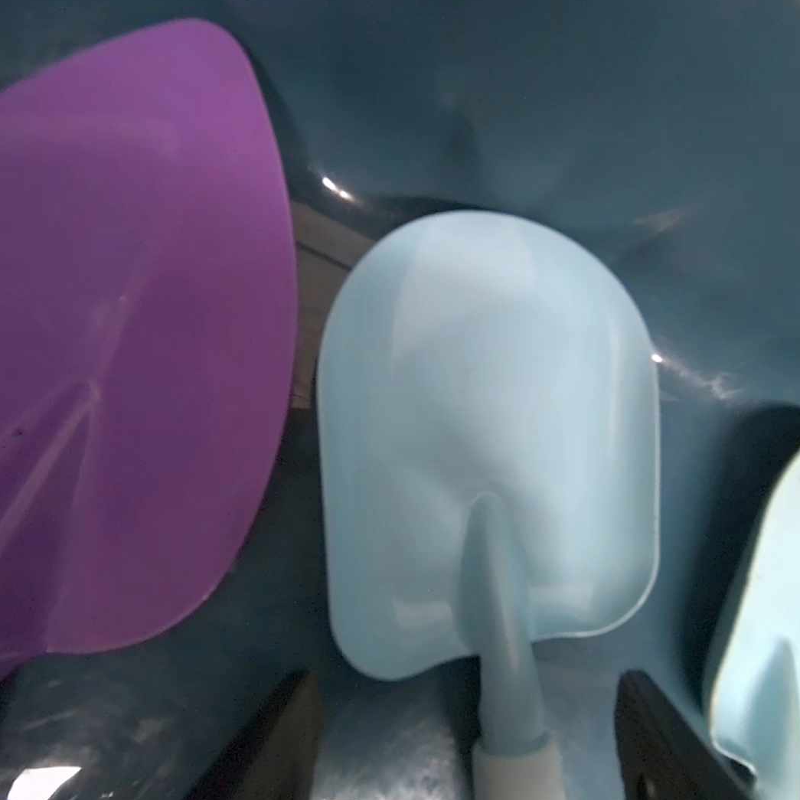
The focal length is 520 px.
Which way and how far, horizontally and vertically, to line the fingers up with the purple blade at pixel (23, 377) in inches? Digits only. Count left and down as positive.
2.8, -2.1
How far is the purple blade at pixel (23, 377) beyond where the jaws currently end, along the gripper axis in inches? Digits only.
0.5
